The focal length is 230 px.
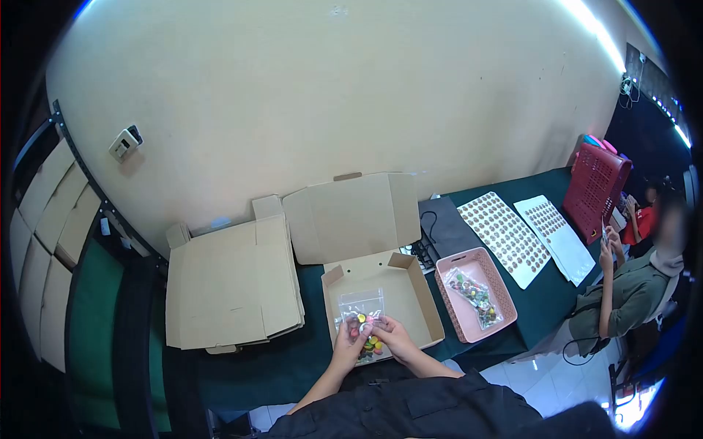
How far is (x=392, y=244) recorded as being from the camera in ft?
2.828

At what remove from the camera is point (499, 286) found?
680mm

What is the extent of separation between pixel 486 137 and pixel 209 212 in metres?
1.183

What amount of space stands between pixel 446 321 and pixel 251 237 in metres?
0.710

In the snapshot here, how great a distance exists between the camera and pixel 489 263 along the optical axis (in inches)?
29.19

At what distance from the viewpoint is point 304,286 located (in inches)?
30.88

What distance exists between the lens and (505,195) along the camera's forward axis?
3.356ft

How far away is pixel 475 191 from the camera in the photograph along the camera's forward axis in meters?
1.039

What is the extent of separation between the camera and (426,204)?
3.201 ft

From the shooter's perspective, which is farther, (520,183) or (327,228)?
(520,183)

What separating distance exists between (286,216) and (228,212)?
0.228 m

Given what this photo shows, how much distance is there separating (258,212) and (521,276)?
3.408 ft

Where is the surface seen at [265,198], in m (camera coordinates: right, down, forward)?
(-0.310, -0.083, 0.730)

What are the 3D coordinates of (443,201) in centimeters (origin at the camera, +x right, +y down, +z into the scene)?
(41.0, -10.2, 98.5)

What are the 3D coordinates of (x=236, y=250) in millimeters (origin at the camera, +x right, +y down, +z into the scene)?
(-381, 89, 641)

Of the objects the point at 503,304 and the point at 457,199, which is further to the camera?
the point at 457,199

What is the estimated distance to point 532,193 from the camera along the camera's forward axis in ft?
3.399

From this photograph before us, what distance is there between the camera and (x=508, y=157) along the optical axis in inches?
35.88

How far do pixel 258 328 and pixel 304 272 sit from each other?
1.134 feet

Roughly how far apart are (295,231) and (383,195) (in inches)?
13.83
